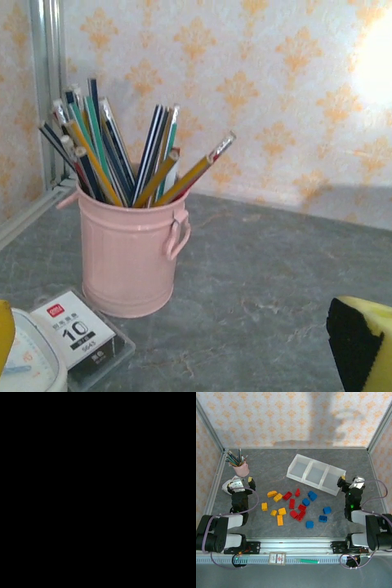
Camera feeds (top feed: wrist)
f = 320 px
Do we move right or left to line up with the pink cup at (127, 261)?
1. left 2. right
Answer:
1
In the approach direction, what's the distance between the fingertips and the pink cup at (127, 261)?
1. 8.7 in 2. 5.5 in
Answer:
2
